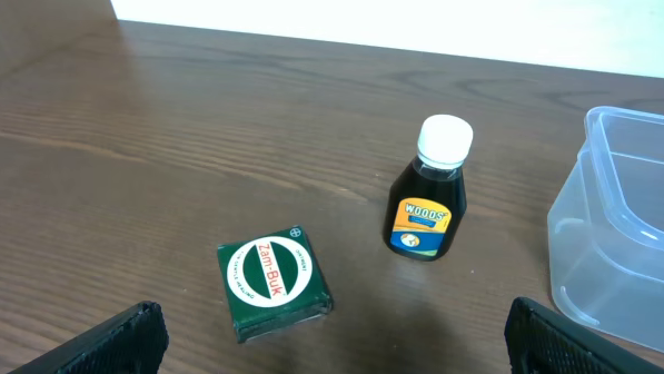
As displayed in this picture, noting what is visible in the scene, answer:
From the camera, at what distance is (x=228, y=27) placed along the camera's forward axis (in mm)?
623

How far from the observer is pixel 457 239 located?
0.976 ft

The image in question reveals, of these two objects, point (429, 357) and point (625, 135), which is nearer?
point (429, 357)

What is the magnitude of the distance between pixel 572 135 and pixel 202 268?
416mm

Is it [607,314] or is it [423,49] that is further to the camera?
[423,49]

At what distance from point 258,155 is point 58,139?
0.222 metres

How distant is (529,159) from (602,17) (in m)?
0.283

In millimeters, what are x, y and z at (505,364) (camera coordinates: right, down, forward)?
(109, 111, 225)

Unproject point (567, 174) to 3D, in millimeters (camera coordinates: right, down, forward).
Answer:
(236, -13, 363)

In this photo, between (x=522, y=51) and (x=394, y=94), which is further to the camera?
(x=522, y=51)

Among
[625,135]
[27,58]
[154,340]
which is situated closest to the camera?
[154,340]

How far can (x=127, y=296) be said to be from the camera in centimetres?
25.1

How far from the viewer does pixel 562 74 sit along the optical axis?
0.528 metres

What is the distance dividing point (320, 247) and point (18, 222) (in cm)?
25.7

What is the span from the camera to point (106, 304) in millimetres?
246

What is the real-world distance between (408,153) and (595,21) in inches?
14.22

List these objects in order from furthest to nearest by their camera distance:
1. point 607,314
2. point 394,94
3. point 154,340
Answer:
point 394,94 → point 607,314 → point 154,340

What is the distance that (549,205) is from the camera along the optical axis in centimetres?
32.9

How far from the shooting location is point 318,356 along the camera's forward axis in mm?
225

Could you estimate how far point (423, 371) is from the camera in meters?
0.220

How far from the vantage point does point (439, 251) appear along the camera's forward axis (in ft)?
0.890

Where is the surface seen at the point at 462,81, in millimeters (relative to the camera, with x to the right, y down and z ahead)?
(180, -145, 503)

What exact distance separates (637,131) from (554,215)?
0.266ft
